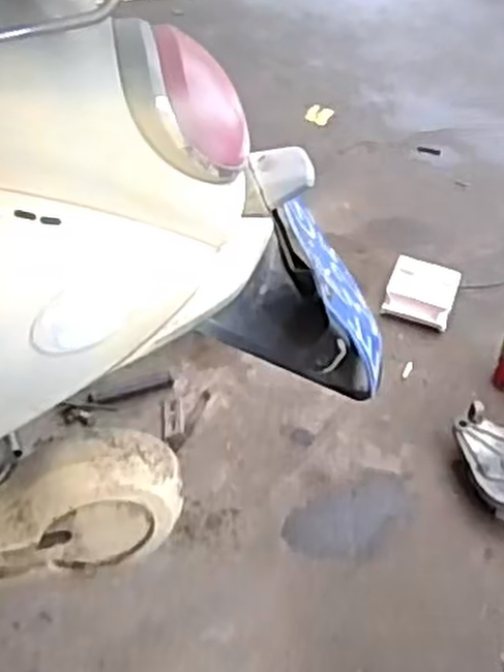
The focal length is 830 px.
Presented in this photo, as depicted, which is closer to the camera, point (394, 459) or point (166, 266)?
point (166, 266)

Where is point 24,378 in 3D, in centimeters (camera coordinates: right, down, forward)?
(-13.4, 2.4, 50.6)

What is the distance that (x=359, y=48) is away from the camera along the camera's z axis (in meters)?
1.951

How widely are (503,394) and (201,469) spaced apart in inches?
18.16

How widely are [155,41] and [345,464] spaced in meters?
0.702

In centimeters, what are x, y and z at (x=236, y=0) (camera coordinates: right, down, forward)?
(-4.4, -91.6, 216.6)

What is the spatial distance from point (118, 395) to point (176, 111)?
0.692m

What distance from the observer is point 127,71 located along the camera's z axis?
50.5 cm

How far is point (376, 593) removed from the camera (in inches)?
38.99

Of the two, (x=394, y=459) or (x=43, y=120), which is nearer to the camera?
(x=43, y=120)

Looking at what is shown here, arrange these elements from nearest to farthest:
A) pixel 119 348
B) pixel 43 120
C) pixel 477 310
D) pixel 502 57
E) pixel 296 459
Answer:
pixel 43 120 < pixel 119 348 < pixel 296 459 < pixel 477 310 < pixel 502 57

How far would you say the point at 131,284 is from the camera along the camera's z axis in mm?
532

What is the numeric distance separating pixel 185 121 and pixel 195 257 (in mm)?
96

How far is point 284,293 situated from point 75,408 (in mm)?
563

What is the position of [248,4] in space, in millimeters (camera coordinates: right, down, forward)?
(-10, -896, 2144)

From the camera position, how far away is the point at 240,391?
1.190 metres

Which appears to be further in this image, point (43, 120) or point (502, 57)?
point (502, 57)

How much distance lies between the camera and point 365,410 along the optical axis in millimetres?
1178

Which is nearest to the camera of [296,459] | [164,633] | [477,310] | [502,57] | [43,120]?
[43,120]

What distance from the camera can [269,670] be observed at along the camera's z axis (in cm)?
92.3

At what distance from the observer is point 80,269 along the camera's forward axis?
50.4cm

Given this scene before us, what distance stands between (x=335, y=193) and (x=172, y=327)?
105.6 centimetres

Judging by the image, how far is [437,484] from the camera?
3.597 ft
